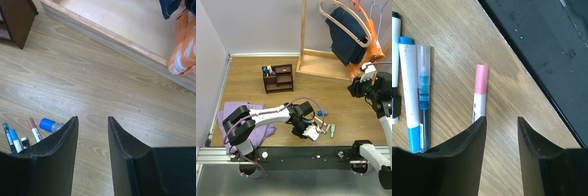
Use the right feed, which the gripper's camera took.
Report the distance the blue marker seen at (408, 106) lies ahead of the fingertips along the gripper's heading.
2.1 cm
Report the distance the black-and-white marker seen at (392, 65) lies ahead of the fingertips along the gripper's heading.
4.6 cm
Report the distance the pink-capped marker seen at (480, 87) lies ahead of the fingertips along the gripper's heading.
3.7 cm
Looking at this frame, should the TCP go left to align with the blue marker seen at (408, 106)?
yes
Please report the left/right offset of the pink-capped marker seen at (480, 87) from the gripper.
left 2.3 cm
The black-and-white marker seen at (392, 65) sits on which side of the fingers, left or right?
left
